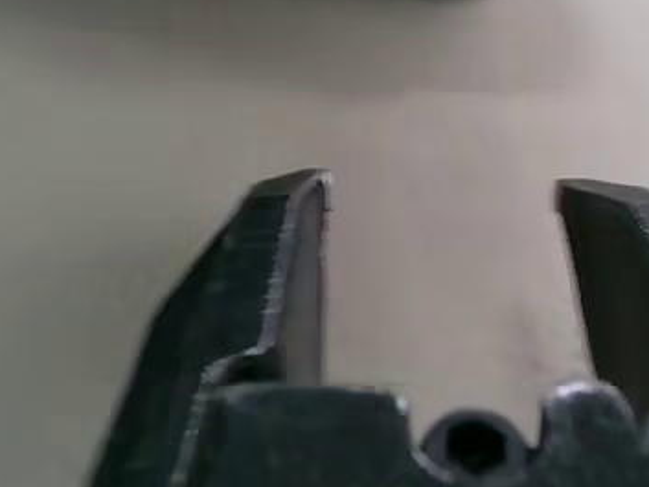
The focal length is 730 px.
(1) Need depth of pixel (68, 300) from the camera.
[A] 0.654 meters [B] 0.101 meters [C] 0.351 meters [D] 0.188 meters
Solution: B
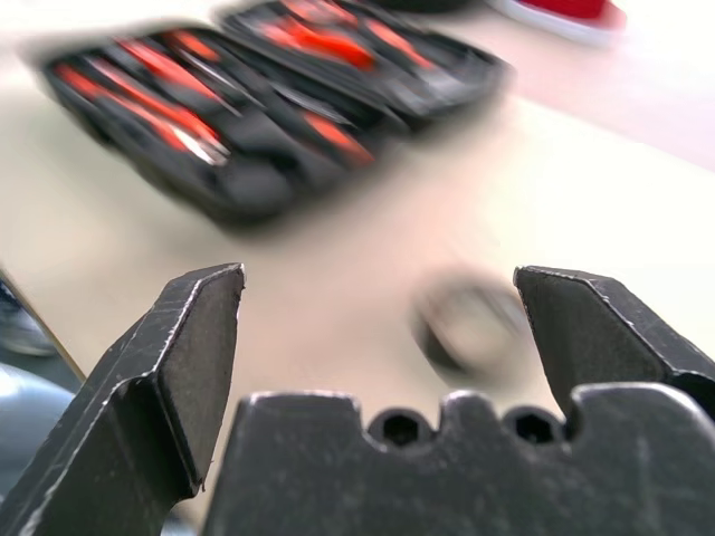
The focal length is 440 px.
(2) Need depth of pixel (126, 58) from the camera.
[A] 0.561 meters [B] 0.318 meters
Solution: B
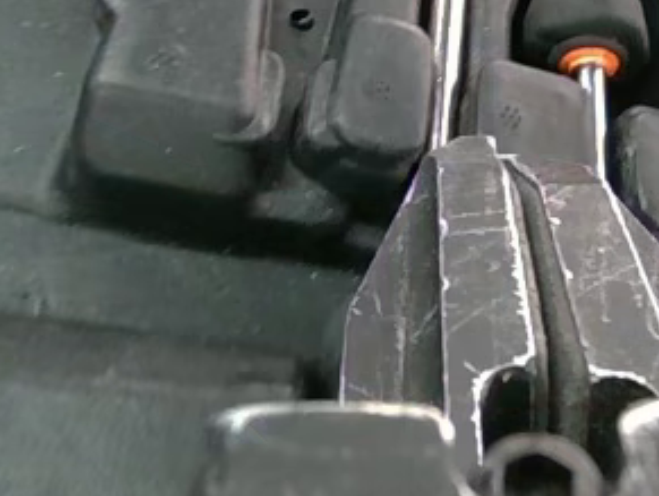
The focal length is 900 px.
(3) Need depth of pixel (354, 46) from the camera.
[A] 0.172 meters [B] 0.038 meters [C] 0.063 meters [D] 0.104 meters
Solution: D
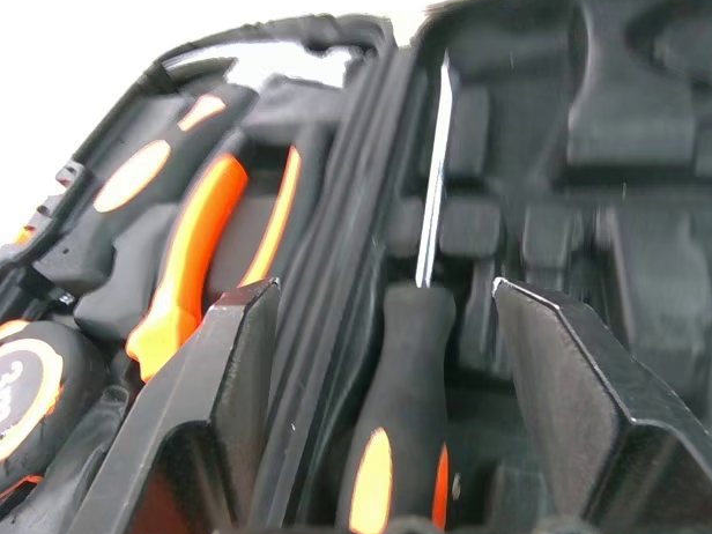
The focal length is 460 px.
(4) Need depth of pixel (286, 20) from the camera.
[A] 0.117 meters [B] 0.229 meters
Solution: B
